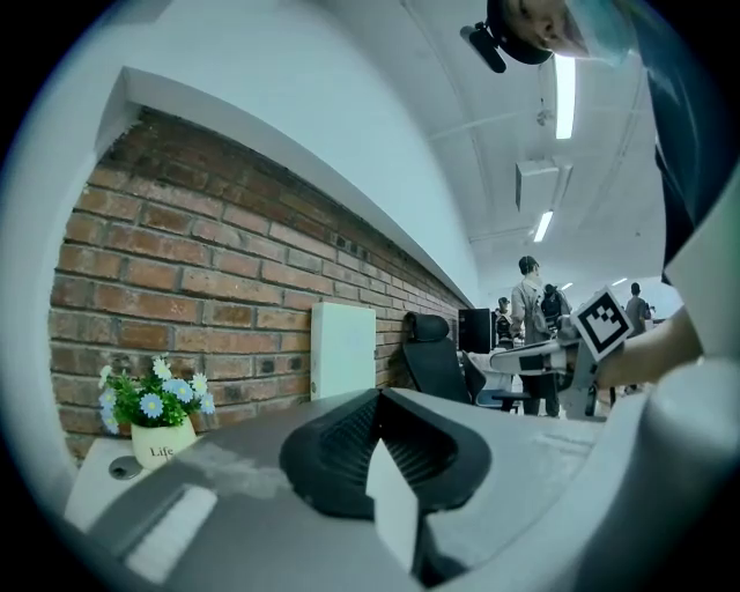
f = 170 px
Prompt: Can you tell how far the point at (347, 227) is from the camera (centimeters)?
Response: About 63.2 cm.

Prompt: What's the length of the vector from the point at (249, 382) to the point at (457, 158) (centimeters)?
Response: About 278.0 cm.

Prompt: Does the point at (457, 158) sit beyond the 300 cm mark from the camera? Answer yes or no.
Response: No.

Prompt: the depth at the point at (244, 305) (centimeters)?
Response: About 34.3 cm.

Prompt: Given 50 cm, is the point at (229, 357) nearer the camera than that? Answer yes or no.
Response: Yes.

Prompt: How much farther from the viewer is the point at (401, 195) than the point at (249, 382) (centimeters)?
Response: About 36.6 cm.

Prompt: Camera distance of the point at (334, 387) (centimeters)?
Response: About 45.3 cm.

